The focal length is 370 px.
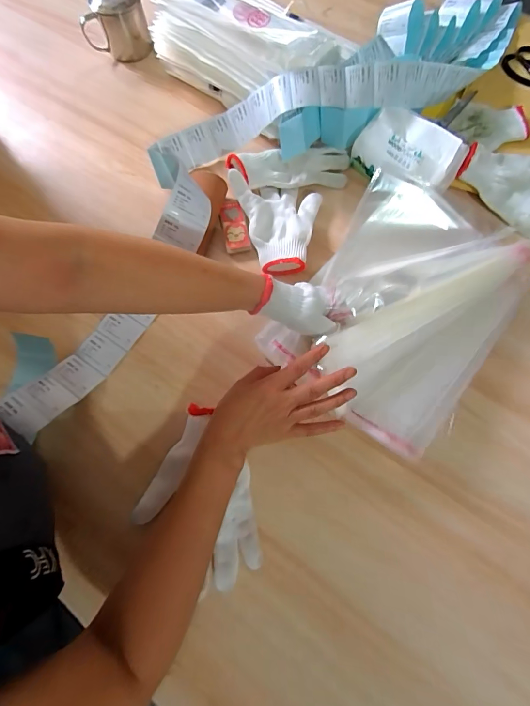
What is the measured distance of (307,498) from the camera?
0.457m

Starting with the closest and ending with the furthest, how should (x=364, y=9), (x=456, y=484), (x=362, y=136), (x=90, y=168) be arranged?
1. (x=456, y=484)
2. (x=362, y=136)
3. (x=90, y=168)
4. (x=364, y=9)

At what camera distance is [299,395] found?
1.315 ft

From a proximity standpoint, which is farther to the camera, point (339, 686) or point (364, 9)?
point (364, 9)

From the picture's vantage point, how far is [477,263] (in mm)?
472

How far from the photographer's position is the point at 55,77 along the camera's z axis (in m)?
0.654

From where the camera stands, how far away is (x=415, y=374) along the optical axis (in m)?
0.445

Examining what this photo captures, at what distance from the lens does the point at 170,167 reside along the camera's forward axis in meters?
0.502

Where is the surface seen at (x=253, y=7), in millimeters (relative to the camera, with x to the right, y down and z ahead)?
(-19, -565, 535)

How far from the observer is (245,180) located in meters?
0.532

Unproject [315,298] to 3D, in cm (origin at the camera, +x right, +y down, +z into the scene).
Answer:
(6.0, -6.9, 43.2)

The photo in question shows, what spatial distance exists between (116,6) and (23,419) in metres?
0.696

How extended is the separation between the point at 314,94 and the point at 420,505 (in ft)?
1.829

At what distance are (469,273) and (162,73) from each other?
2.146 feet

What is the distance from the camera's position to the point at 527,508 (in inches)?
17.86

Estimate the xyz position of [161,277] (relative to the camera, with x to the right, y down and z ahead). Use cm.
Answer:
(-10.3, -7.8, 35.7)

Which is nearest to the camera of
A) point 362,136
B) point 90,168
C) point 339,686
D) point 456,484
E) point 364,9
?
point 339,686

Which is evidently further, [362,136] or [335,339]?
[362,136]

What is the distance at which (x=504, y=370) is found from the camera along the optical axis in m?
0.485

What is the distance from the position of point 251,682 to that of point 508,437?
394 mm

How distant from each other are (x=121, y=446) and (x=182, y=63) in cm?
61.9

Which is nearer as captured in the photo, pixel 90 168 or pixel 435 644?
pixel 435 644

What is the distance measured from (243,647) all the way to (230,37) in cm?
80.4
